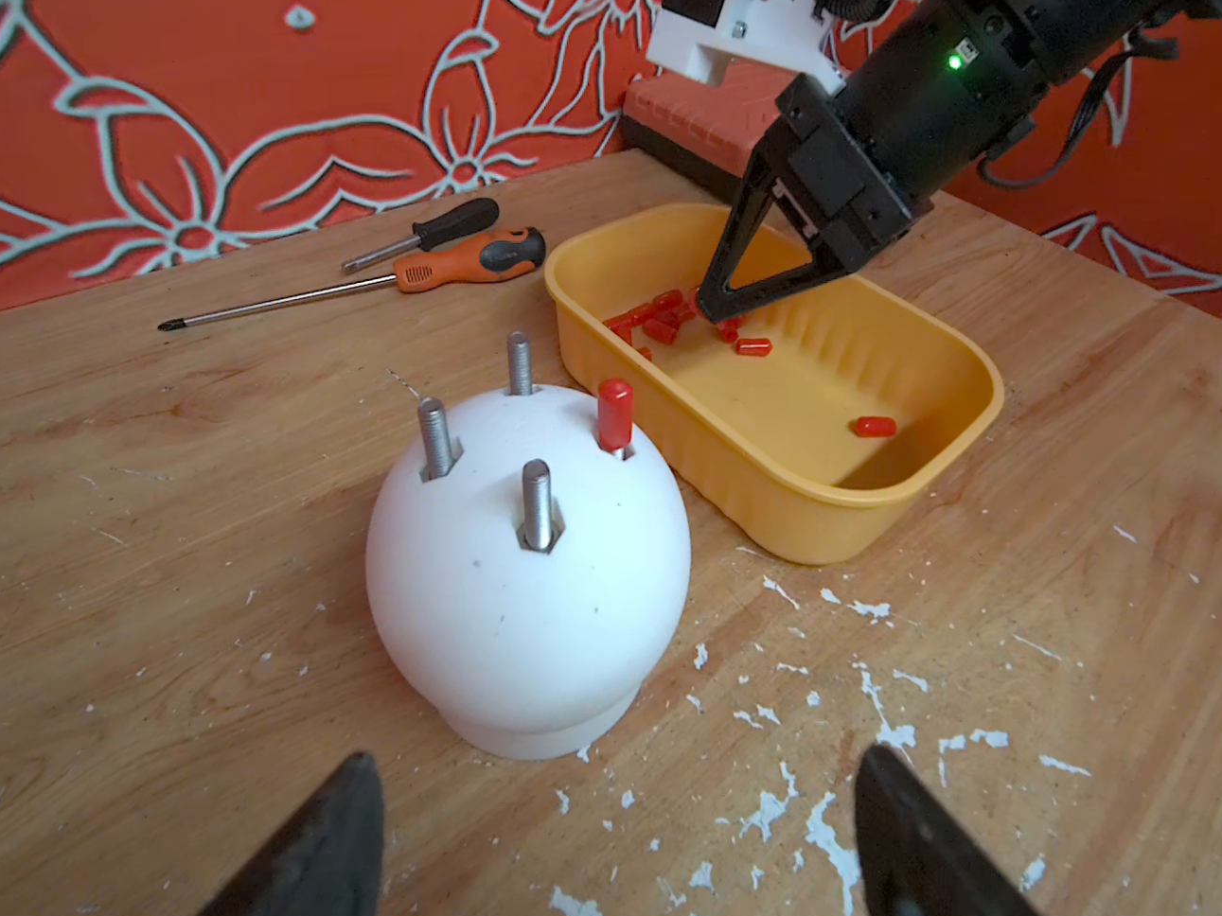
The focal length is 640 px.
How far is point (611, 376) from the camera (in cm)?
35.3
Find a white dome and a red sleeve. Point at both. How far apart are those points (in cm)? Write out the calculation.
White dome: at (526, 589), depth ≈ 18.4 cm
Red sleeve: at (614, 415), depth ≈ 20.0 cm
Gap across the image ≈ 5.3 cm
Depth gap = 20.0 − 18.4 = 1.6 cm
Straight-line distance = √(gap across the image² + depth gap²) = √(5.3² + 1.6²) = 5.5 cm
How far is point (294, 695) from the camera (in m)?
0.258
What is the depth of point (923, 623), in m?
0.300
